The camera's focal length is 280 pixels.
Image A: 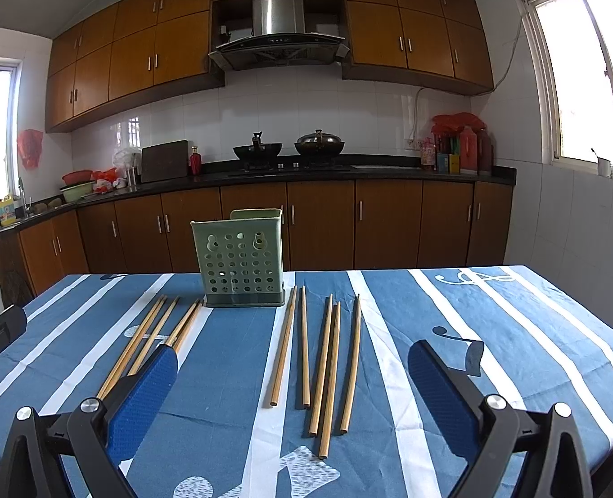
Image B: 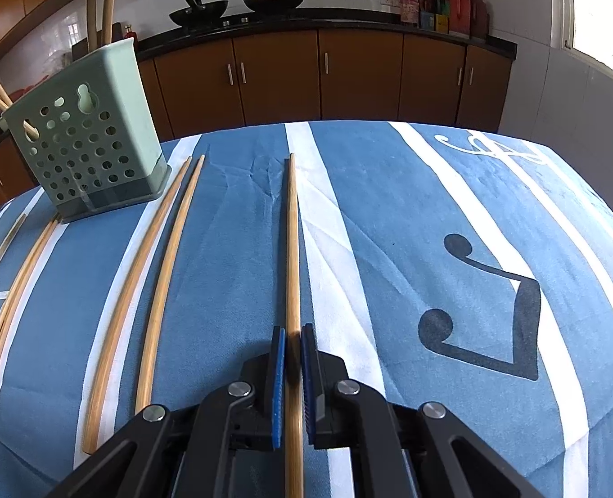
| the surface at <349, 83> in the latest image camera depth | 46 inches. |
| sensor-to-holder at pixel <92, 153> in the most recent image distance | 7 inches. |
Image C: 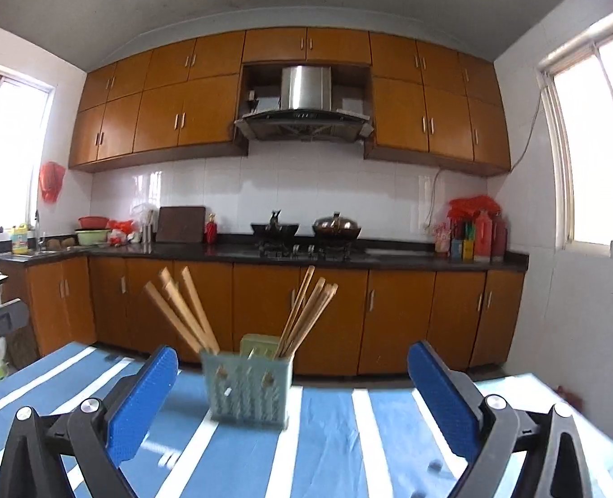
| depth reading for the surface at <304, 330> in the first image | 14 inches. |
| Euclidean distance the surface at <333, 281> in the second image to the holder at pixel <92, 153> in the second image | 9 inches. |
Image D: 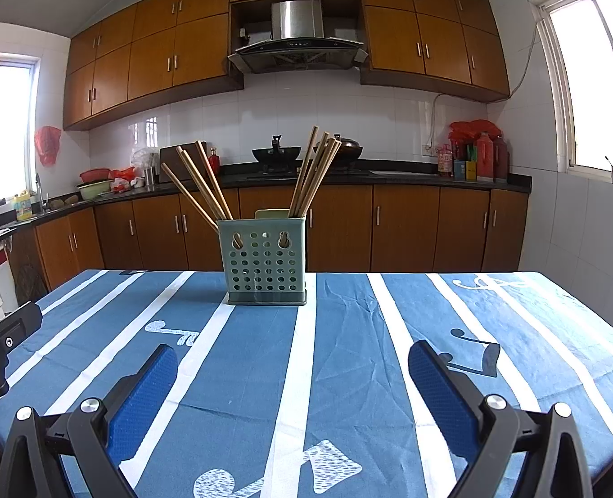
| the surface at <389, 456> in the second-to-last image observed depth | 12 inches. |
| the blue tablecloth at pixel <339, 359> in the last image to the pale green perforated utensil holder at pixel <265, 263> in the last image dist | 7 inches. |
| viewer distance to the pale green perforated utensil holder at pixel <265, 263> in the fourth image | 17 inches. |
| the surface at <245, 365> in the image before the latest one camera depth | 14 inches. |
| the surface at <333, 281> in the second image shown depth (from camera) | 6 inches. |
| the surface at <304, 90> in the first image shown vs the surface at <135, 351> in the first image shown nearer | The surface at <135, 351> in the first image shown. |
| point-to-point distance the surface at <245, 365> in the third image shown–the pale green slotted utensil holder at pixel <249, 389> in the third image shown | 2 inches. |
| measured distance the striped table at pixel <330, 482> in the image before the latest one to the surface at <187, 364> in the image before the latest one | 64 inches. |
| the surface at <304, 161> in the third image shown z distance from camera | 80 inches. |
